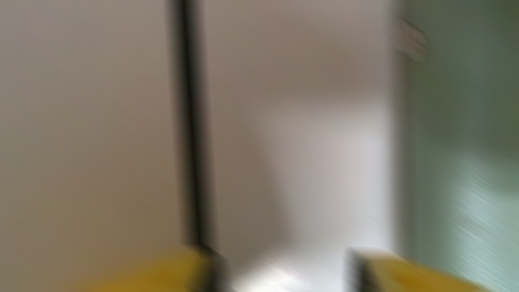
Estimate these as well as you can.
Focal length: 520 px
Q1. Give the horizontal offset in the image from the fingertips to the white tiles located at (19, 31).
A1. 1.6 in left.

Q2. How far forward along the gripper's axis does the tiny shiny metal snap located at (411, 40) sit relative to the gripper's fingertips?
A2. ~1.3 in.

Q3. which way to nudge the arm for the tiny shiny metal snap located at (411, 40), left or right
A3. Right.

